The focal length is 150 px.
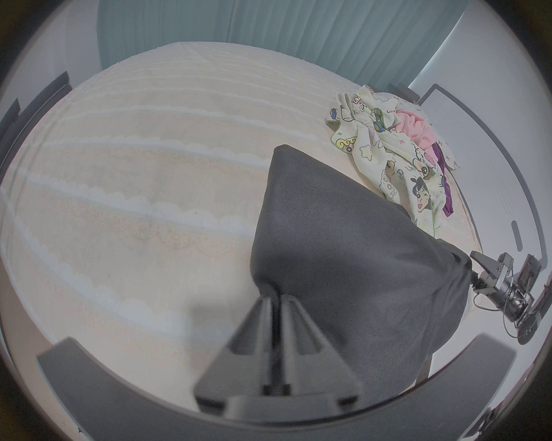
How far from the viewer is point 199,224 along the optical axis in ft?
0.349

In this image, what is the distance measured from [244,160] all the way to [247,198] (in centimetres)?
4.5

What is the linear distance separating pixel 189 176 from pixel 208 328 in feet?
0.398

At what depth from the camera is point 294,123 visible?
8.01 inches

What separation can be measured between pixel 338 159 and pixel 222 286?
0.680ft

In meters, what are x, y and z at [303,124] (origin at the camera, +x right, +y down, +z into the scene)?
(0.046, -0.153, 0.211)

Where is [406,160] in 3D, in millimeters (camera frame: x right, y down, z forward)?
(195, -89, 168)

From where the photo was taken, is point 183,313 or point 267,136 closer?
point 183,313

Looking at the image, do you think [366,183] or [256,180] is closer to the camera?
[256,180]

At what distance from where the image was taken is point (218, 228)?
0.110 metres

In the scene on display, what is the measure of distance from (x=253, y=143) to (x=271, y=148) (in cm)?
2.1

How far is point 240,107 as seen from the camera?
0.188m

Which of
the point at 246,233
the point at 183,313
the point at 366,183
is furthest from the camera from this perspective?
the point at 366,183

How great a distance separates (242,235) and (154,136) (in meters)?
0.157

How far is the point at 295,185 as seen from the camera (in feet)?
0.427

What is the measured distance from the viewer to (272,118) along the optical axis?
0.195m

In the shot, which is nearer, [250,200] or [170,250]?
[170,250]

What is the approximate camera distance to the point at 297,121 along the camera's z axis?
0.210 m

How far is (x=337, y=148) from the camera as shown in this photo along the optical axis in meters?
0.209

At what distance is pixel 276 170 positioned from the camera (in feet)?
0.458

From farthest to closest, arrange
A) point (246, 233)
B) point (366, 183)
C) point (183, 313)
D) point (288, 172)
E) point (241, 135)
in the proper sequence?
point (366, 183), point (241, 135), point (288, 172), point (246, 233), point (183, 313)

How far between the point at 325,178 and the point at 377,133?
0.180 m

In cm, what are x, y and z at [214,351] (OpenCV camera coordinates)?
(-3.8, 8.3, 7.1)
